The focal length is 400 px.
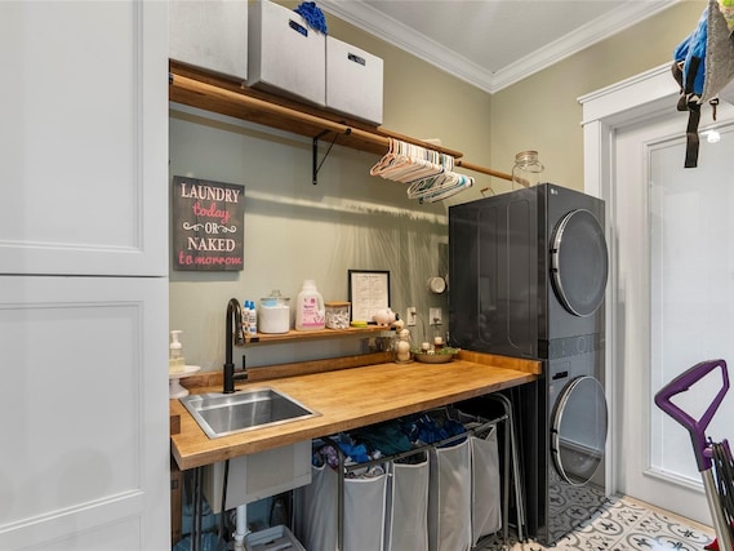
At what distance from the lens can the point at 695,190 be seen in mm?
2183

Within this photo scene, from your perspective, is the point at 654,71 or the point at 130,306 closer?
the point at 130,306

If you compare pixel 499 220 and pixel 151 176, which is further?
pixel 499 220

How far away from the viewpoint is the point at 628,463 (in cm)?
240

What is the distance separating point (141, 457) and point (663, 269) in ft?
8.77

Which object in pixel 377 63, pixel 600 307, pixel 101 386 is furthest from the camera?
pixel 600 307

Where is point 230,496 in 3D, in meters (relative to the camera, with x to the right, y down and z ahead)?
(-0.42, 0.67, 1.20)

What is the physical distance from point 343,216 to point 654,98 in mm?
1796

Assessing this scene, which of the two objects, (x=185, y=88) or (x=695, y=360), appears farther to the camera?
(x=695, y=360)

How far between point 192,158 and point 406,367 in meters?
1.49

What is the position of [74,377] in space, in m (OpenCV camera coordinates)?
(-0.72, 0.25, 0.97)

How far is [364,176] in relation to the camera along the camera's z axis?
2287 millimetres

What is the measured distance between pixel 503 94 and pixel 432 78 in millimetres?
661

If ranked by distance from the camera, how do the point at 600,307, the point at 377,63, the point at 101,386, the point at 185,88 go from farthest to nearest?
1. the point at 600,307
2. the point at 377,63
3. the point at 185,88
4. the point at 101,386

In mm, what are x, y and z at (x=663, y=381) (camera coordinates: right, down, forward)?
(1711, 610, 2291)

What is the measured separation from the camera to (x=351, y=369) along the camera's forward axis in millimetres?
2115

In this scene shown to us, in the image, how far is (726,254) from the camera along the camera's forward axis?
207 centimetres

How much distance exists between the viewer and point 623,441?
2420mm

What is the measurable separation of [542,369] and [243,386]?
4.62 ft

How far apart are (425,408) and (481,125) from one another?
2.26 meters

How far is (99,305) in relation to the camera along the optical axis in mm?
1009

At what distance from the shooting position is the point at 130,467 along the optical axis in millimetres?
1040

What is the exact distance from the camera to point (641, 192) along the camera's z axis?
7.75ft
